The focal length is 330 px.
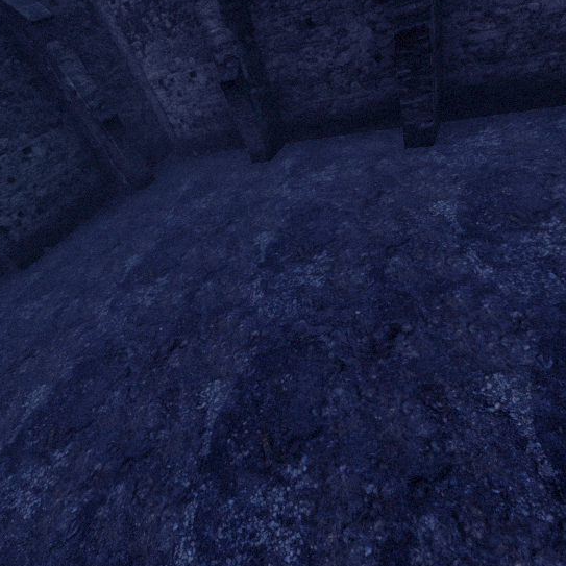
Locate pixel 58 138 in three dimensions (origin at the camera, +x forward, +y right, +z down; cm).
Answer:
(978, -665, -431)

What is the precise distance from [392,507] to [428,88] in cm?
695

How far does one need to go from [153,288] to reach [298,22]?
6885 millimetres

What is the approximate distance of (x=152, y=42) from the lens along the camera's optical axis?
948cm

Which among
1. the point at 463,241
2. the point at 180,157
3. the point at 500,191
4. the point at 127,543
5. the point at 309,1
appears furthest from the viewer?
the point at 180,157

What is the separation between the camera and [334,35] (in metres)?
7.46

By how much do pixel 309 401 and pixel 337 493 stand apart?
3.19 feet

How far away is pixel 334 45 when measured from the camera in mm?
7602

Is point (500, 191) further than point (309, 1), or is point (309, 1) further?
point (309, 1)

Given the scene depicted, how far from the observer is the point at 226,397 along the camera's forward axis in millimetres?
4358

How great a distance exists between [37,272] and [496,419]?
1060cm

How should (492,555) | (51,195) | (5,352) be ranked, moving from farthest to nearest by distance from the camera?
1. (51,195)
2. (5,352)
3. (492,555)

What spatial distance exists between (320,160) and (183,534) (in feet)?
25.7

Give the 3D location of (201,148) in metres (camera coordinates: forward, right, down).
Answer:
(11.67, -2.88, -4.78)

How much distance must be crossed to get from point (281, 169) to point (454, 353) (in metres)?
6.59

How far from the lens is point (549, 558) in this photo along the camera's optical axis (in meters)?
2.51

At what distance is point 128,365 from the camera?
5.36 m

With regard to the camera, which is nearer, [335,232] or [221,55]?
[335,232]

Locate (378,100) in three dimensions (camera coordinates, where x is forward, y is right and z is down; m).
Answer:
(8.06, 2.36, -4.50)

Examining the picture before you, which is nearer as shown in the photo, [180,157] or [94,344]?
[94,344]

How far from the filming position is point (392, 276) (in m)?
4.90

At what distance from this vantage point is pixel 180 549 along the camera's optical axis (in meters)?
3.31

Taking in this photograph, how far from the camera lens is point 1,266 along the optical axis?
31.7ft
